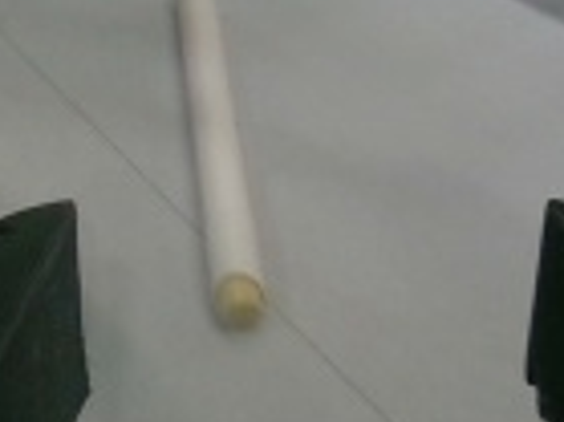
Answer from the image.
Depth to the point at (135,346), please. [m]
0.208 m
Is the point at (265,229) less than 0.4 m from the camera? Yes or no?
Yes
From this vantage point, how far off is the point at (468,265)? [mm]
224 mm
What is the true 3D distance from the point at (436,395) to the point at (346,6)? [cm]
15.1 cm
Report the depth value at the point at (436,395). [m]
0.199 m
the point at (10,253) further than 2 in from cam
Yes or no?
Yes
